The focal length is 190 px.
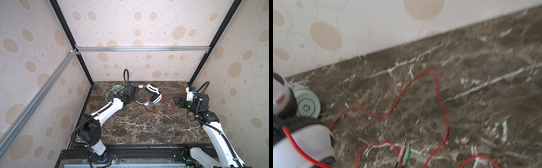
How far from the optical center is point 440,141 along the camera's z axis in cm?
38.0

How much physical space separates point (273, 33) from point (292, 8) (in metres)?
0.145

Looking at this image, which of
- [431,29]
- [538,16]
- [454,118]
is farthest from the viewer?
[431,29]

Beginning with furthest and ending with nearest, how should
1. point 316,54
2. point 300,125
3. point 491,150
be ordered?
point 316,54, point 491,150, point 300,125

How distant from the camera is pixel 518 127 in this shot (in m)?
0.345

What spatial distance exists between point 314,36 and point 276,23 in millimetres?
117

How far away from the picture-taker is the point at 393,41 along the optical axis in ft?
2.034

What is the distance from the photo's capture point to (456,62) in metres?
0.486

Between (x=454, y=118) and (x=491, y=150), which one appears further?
(x=454, y=118)

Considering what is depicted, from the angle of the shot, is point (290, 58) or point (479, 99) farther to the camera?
point (290, 58)

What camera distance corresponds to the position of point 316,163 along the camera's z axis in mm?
160

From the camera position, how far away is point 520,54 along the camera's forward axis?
0.431 metres

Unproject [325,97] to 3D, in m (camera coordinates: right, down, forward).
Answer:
(-0.268, 0.044, 0.608)

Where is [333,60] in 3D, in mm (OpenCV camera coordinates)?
(-277, -77, 707)

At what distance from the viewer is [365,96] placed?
1.778 ft

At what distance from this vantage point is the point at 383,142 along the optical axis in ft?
1.404

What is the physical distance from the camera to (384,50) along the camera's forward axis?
0.628 meters

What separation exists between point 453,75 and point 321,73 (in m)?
0.491

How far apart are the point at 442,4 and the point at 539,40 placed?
0.233 meters

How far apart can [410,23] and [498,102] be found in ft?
1.049

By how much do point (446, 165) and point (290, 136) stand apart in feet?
0.920

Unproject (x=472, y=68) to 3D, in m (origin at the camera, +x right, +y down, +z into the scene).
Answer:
(0.148, -0.030, 0.458)
